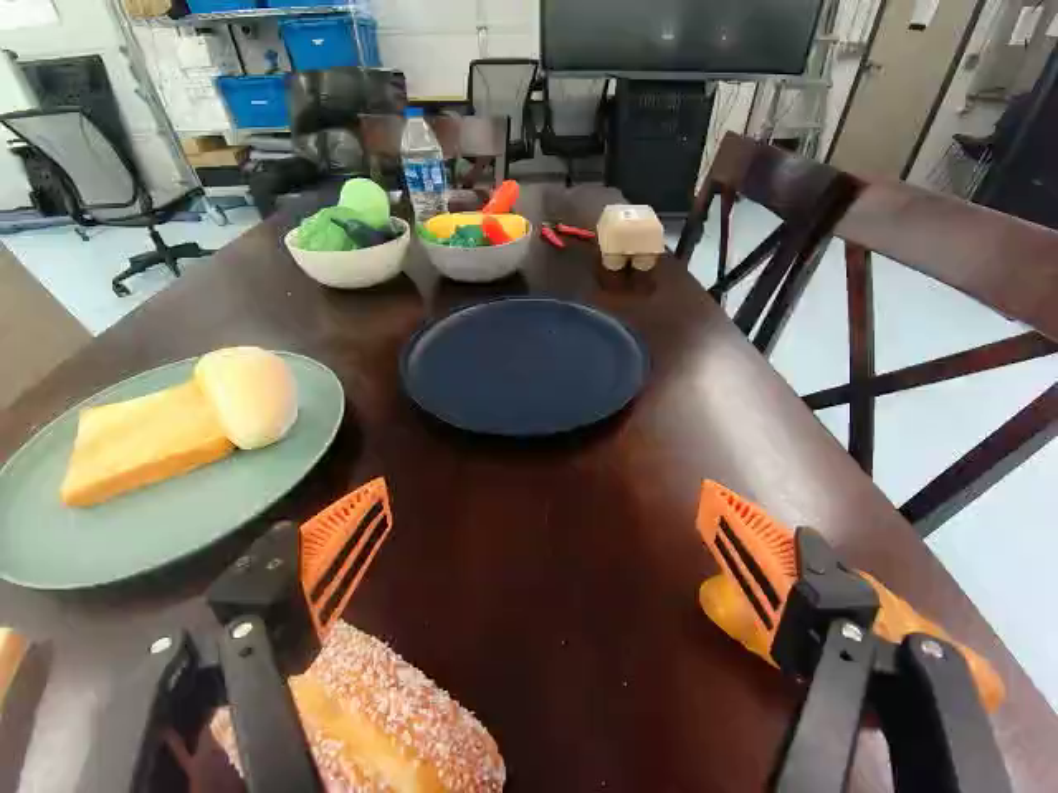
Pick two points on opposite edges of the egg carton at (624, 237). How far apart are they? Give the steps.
Actual size ≈ 10.1 cm
Edge pixels: (597, 237), (665, 237)
Apparent size = 665 - 597 = 68 px
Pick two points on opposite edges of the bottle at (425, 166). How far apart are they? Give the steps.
Actual size ≈ 6.1 cm
Edge pixels: (404, 170), (443, 164)
Apparent size = sqrt((443 - 404)^2 + (170 - 164)^2) = 39 px
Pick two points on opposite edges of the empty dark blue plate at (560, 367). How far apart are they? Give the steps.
Actual size ≈ 24.6 cm
Edge pixels: (400, 367), (648, 367)
Apparent size = 648 - 400 = 248 px
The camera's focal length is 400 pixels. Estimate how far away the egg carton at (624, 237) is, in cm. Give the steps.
Depth = focal length * actual size / apparent size = 400 * 10.1 / 68 = 59.4 cm
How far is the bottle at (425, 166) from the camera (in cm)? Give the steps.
Depth = focal length * actual size / apparent size = 400 * 6.1 / 39 = 62.6 cm
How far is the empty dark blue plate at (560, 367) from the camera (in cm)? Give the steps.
Depth = focal length * actual size / apparent size = 400 * 24.6 / 248 = 39.7 cm
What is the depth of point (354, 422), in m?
0.353
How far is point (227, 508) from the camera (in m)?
0.274
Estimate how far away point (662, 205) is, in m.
2.913
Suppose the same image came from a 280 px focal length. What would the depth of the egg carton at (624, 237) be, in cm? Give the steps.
Depth = focal length * actual size / apparent size = 280 * 10.1 / 68 = 41.6 cm
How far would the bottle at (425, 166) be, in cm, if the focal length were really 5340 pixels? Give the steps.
Depth = focal length * actual size / apparent size = 5340 * 6.1 / 39 = 835.2 cm
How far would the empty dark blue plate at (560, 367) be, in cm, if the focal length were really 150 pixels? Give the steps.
Depth = focal length * actual size / apparent size = 150 * 24.6 / 248 = 14.9 cm
